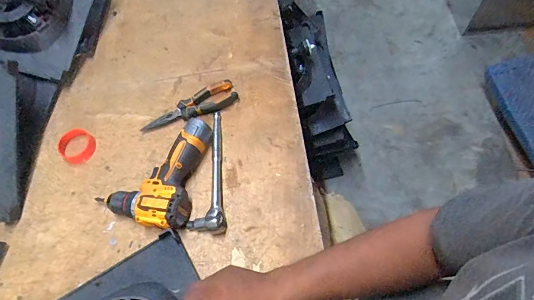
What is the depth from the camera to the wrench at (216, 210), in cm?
63.0
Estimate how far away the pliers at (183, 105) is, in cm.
69.5
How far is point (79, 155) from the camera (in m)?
0.667
